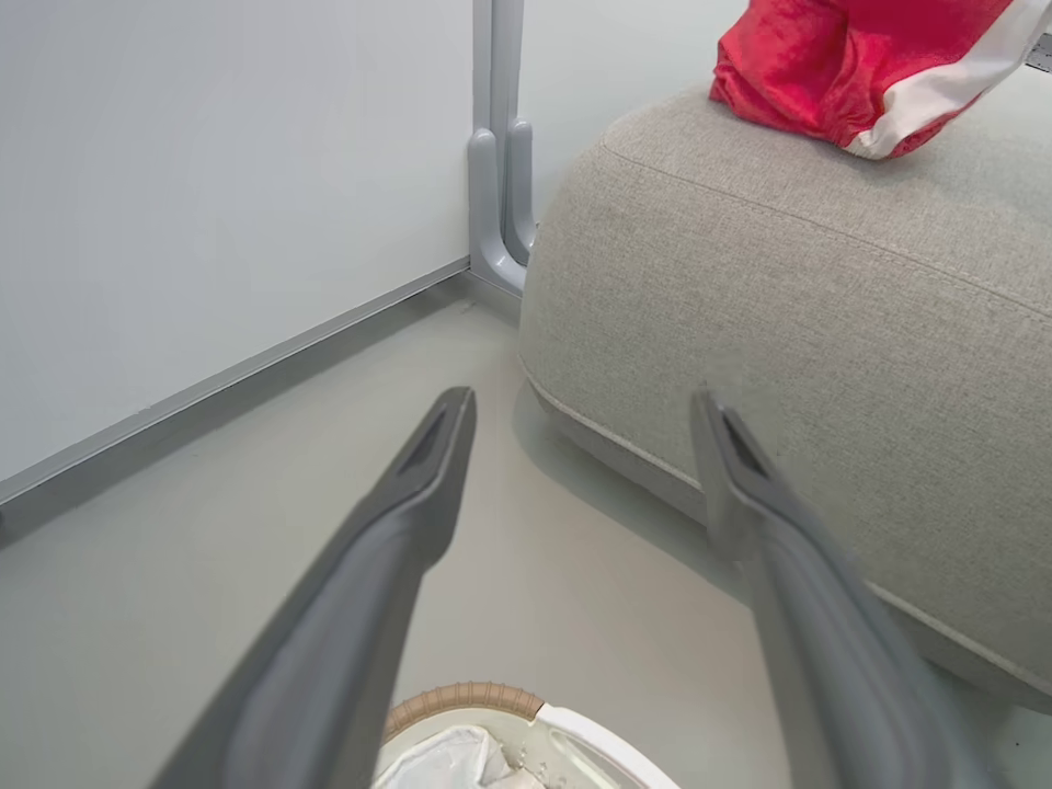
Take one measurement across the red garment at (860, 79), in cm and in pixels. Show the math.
Actual size ~ 16.7 cm
Endpoints: (715, 79), (1001, 79)
Size in the image = 1001 - 715 = 286 px
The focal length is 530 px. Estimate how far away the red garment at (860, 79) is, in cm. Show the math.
Distance = focal length * actual size / size in the image = 530 * 16.7 / 286 = 30.9 cm
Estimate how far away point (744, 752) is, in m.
0.383
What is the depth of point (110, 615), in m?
0.392
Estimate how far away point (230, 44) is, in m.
0.375
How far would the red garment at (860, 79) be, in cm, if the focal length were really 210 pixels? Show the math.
Distance = focal length * actual size / size in the image = 210 * 16.7 / 286 = 12.3 cm
